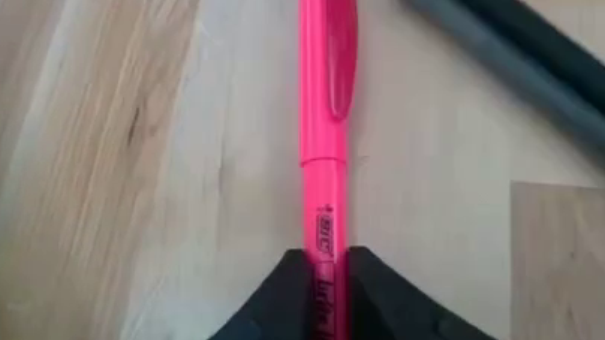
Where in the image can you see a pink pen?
(327,96)

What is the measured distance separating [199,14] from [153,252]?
0.064m

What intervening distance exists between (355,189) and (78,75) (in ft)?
0.261

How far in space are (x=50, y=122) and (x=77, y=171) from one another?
0.017m

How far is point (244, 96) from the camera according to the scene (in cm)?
12.1

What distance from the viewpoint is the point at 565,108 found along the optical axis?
0.107 metres

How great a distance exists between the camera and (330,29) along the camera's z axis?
0.112 meters

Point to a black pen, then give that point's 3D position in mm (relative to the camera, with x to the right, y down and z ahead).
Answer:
(557, 60), at (56, -24, 108)

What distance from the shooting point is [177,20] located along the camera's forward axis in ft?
0.428

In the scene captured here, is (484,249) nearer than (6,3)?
Yes

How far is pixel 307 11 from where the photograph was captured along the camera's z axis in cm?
11.4

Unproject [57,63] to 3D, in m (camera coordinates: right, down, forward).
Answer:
(-0.066, -0.029, 0.130)

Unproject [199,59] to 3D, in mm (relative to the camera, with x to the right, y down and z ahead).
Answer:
(-27, -28, 126)

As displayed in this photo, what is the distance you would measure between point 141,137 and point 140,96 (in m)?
0.011

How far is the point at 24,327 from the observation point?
10.7 cm

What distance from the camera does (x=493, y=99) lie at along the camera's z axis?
0.113 m

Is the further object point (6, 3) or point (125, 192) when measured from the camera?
point (6, 3)

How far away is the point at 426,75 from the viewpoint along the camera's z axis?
0.117 meters
